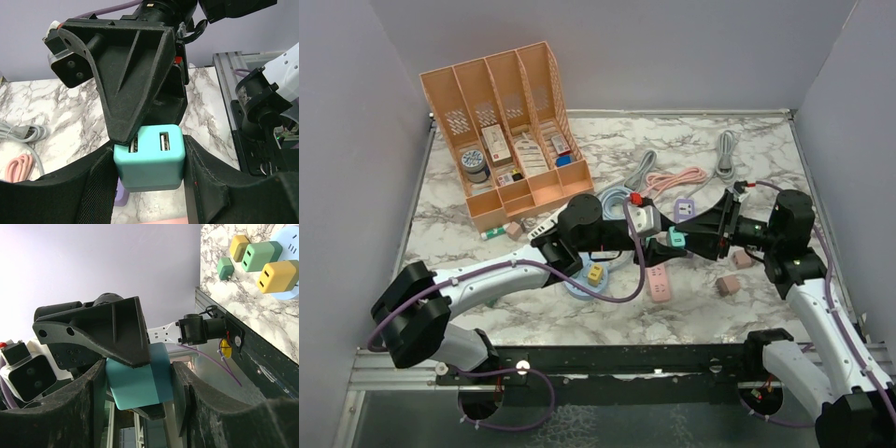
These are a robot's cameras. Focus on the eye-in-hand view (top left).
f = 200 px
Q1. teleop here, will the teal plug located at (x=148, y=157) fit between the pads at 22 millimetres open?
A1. no

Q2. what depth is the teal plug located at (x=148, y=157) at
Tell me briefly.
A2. Somewhere near 110 millimetres.

